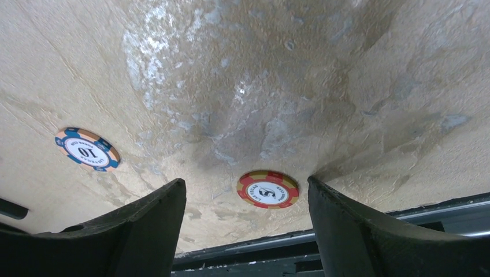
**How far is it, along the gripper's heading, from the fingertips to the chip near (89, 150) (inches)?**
0.9 in.

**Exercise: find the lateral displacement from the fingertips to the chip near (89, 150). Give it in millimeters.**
Left 101 mm.

